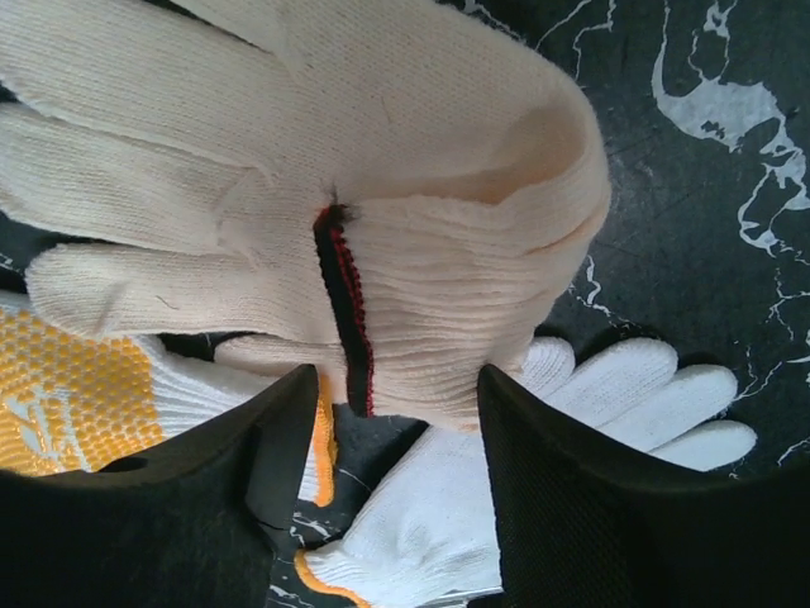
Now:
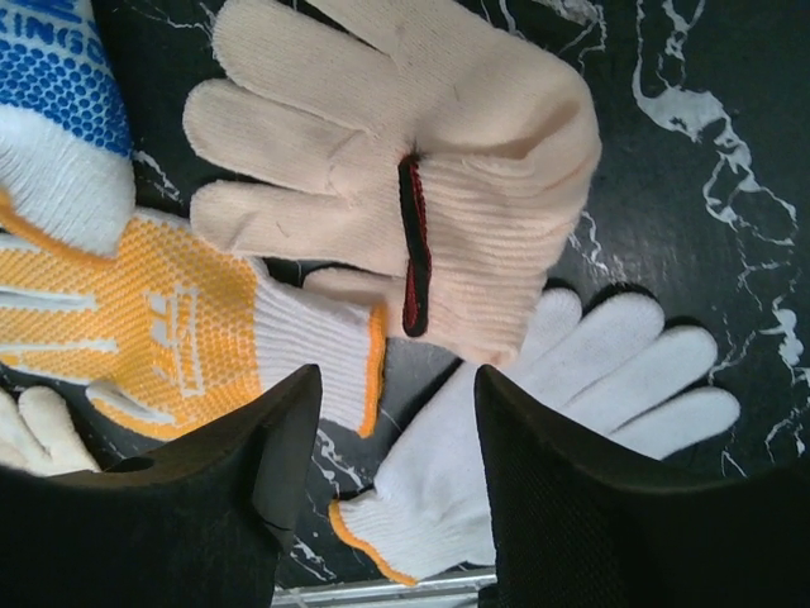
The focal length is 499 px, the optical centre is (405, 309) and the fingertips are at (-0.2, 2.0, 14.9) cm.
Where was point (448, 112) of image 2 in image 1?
[377, 136]
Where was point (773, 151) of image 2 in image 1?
out of view
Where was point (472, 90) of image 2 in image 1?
[410, 103]
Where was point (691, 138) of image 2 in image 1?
[729, 148]
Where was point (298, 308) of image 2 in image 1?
[211, 392]
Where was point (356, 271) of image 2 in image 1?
[280, 340]
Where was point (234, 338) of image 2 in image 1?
[135, 438]
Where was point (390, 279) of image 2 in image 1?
[326, 347]
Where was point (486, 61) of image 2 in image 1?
[428, 58]
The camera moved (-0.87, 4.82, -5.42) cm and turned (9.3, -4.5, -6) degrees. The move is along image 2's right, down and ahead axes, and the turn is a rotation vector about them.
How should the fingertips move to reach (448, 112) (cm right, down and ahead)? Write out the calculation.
Match in image 1: (377, 136)
Lens distortion: small
Without the rotation = (377, 136) rotated by (-9.3, 4.5, 6) degrees = (430, 223)
Shift in y = 223 - 112 = 111 px
Pixels from centre = 223 - 309 = -86 px
Depth = (focal length * move down - pixels from centre * move ahead) / shift = (499 * 4.82 - (-86) * (-5.42)) / 111 = (2405.18 - 466.12) / 111 = 1939.06 / 111 = 17.5 cm
Right of the camera = (x - centre x) * depth / focal length = (448 - 405) * 17.5 / 499 = 1.5 cm
Down from the camera = (y - centre y) * depth / focal length = (112 - 309) * 17.5 / 499 = -6.9 cm
Offset = (right, down, depth) - fingertips = (1.5, -6.9, 17.5) - (-0.2, 2.0, 14.9) = (1.7, -8.9, 2.6) cm
Between the fingers? no
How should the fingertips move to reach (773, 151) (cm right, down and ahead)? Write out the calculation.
Match in image 1: out of view, so can't triangulate
Estimated depth ≈ 17.0 cm
Right of the camera ≈ 12.8 cm
Down from the camera ≈ -5.5 cm
Offset = (right, down, depth) - fingertips = (12.8, -5.5, 17.0) - (-0.2, 2.0, 14.9) = (13.0, -7.5, 2.1) cm
Between the fingers? no
